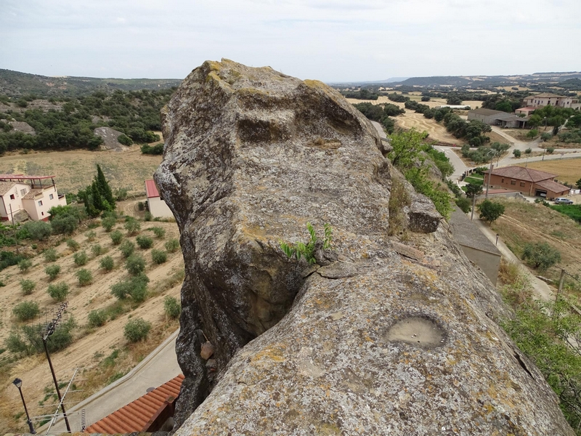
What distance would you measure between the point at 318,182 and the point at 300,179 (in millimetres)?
413

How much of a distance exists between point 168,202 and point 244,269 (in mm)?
3996

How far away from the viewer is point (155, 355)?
58.9ft

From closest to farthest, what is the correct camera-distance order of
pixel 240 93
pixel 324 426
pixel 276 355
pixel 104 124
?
1. pixel 324 426
2. pixel 276 355
3. pixel 240 93
4. pixel 104 124

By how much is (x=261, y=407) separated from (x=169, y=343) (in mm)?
16570

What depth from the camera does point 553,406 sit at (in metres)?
5.26

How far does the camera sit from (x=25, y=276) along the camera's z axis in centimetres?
2825

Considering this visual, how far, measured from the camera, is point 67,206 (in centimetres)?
4128

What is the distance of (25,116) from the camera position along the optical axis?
250 ft

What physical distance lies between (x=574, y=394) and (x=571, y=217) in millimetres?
44732

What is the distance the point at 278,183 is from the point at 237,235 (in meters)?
1.99

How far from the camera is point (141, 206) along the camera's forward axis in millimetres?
42344

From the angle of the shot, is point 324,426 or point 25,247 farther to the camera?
point 25,247

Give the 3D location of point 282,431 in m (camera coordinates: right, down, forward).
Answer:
(-0.08, 2.16, 3.71)

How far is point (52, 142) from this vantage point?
219ft

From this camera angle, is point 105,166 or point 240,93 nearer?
point 240,93

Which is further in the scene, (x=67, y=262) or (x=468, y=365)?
(x=67, y=262)

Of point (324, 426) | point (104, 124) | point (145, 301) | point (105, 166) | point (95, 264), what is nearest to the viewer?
point (324, 426)

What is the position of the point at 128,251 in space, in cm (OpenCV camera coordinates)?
(-1294, 265, 2941)

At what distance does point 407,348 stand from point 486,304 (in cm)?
449

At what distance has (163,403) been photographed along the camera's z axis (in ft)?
39.8

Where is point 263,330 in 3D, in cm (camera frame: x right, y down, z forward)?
(-50, 207, 675)

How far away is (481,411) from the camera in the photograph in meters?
3.88
